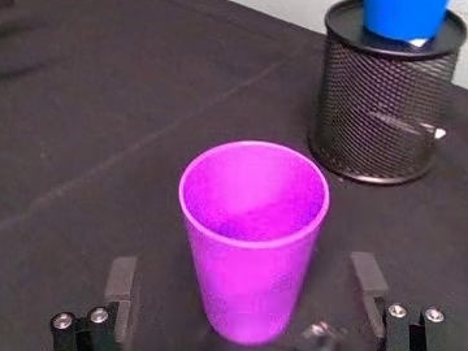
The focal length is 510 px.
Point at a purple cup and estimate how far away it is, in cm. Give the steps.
Pixel: (254, 196)
Edges: (210, 323), (271, 143)
Span in pixels = √((271 − 210)² + (323 − 143)²) = 190 px
Real span ≈ 9.2 cm
Distance from the camera = focal length × real span ÷ span in pixels = 510 × 9.2 ÷ 190 = 24.7 cm
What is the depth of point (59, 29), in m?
0.545
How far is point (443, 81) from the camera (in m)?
0.300
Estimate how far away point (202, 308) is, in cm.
26.1
